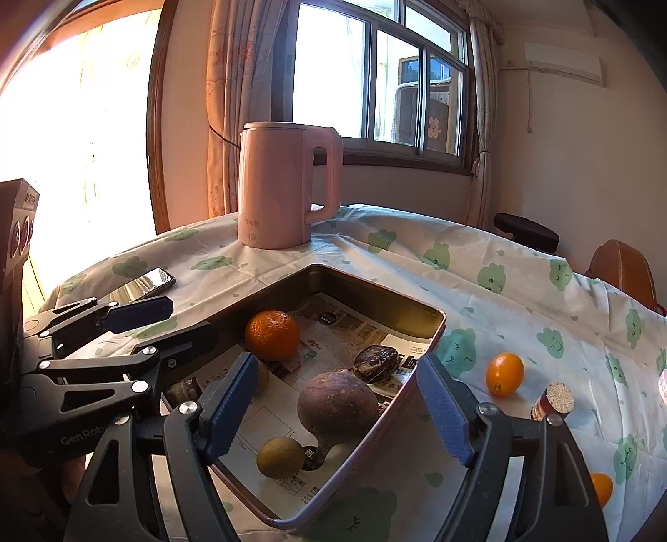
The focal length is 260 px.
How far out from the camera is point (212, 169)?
2.760ft

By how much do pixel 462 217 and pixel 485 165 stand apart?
539mm

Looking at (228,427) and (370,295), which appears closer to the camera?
(228,427)

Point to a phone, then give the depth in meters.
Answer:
(142,286), 0.291 meters

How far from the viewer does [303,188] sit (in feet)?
1.311

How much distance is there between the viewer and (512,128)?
5.306 feet

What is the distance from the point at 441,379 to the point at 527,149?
2.617 m

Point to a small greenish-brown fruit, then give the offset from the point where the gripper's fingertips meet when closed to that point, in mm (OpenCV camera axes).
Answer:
[280,457], offset (-31, 54, -17)

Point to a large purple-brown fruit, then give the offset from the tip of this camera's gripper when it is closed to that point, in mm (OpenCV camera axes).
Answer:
(338, 405), offset (0, 27, -2)

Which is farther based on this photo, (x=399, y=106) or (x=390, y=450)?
(x=399, y=106)

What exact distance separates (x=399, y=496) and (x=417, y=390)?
90 mm

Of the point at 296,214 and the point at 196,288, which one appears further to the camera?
the point at 296,214

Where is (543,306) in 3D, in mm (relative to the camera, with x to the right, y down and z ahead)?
(295, 27, 276)

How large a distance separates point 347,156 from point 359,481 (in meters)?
1.363

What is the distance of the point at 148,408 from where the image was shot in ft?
0.226

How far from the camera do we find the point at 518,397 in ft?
0.552

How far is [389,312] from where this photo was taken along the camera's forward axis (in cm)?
24.3

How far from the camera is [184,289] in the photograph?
302 mm

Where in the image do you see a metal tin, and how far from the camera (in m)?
[375,292], 0.244 m

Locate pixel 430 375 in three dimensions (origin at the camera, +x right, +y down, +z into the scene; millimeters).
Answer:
(39, 37, 98)

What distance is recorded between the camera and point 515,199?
1.881 meters

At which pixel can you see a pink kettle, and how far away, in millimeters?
(288, 184), 383 millimeters

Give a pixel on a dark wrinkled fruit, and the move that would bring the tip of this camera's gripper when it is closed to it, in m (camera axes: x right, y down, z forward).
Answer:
(376, 363), offset (0.027, 0.017, 0.045)
